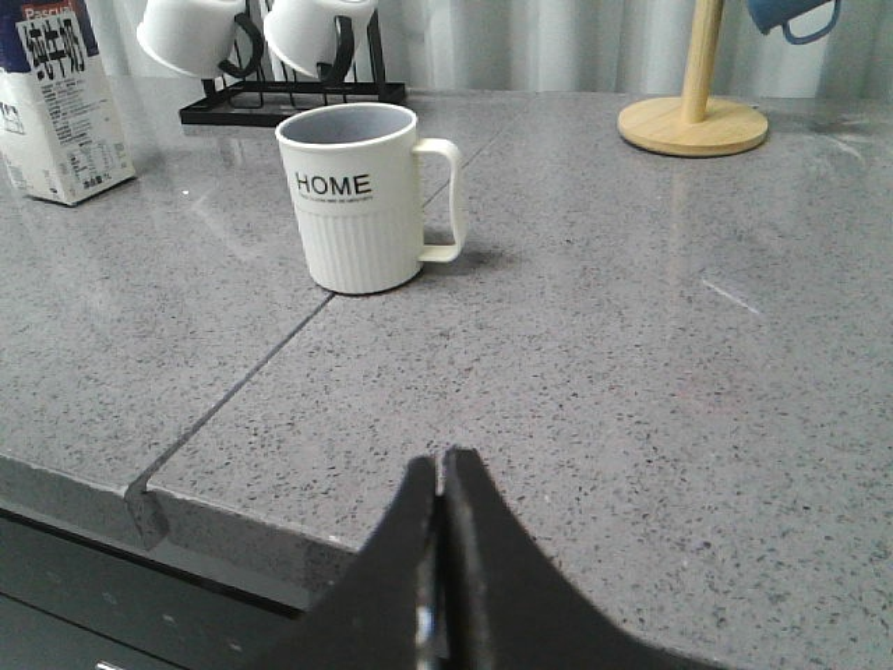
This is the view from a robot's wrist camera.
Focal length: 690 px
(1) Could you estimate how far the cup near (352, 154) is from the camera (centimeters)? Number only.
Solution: 36.8
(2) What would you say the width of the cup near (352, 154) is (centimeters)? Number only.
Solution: 10.0
